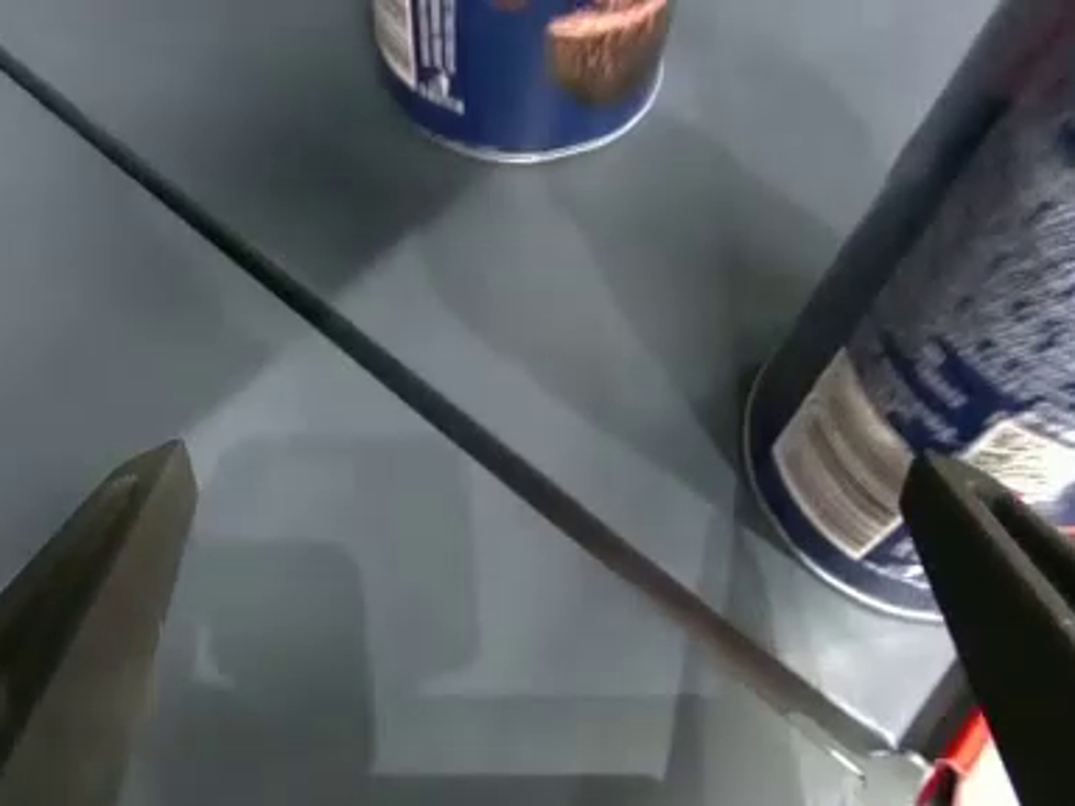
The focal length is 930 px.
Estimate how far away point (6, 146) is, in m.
0.206
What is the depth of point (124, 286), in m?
0.192
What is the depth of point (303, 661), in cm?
16.1
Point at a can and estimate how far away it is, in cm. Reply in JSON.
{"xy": [522, 79], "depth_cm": 18.7}
